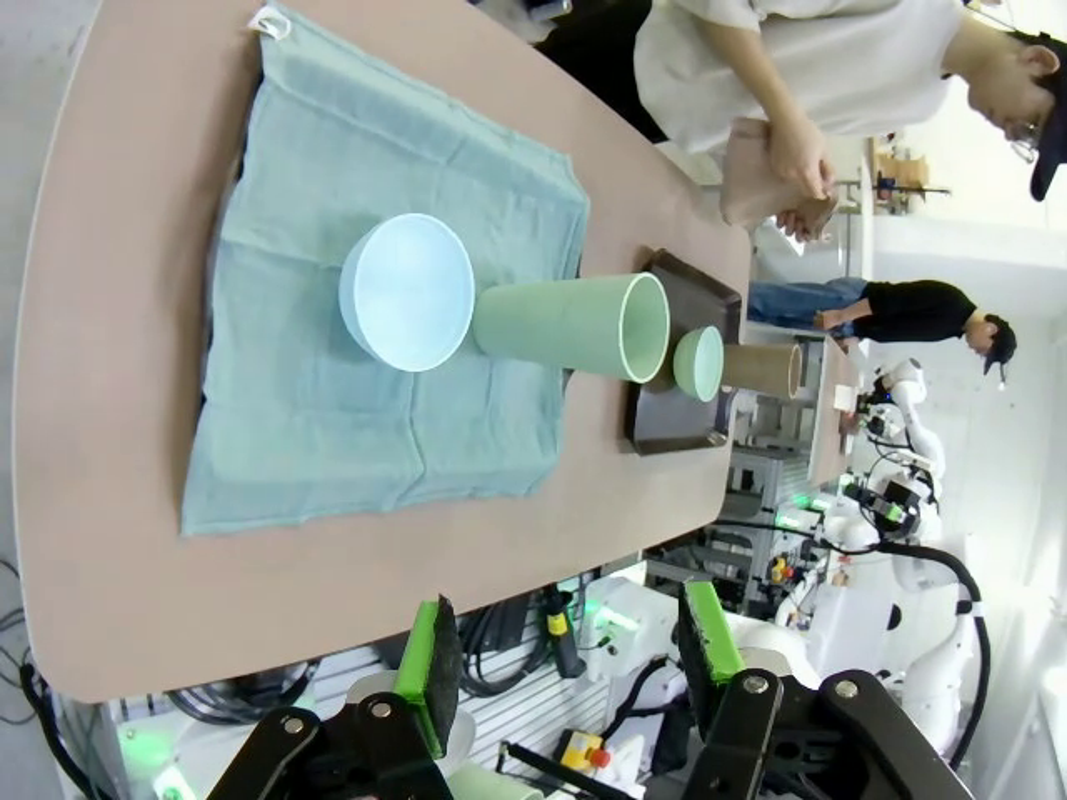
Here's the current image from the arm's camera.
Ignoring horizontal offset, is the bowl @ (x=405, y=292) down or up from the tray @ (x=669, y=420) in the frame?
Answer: Up
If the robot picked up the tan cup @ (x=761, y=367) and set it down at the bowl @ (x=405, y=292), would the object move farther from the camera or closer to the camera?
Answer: Closer
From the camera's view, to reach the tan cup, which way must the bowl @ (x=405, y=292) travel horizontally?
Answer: Right
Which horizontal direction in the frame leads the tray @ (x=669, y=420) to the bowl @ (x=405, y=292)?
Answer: Left
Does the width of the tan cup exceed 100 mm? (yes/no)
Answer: No
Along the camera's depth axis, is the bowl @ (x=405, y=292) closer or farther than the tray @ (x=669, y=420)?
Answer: Closer
